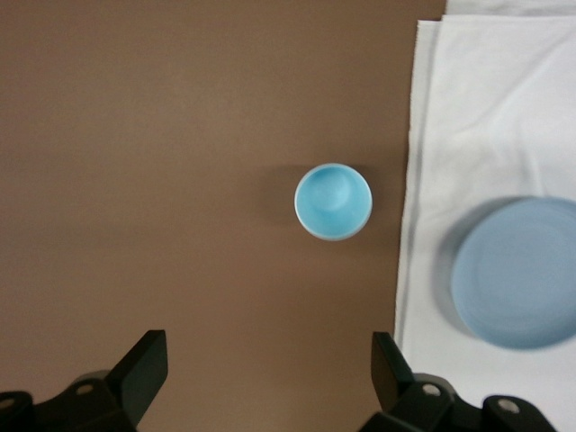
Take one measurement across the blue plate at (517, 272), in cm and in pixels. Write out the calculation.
Actual size ≈ 19.2 cm
Edges: (513, 202), (513, 348)
Size in pixels = 348 - 202 = 146 px
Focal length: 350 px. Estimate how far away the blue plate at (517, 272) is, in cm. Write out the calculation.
Distance from the camera = focal length · actual size / size in pixels = 350 · 19.2 / 146 = 46.0 cm
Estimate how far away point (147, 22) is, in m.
0.394
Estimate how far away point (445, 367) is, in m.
0.476
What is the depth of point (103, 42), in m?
0.400
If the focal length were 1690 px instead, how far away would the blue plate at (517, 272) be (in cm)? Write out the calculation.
Distance from the camera = focal length · actual size / size in pixels = 1690 · 19.2 / 146 = 222.2 cm
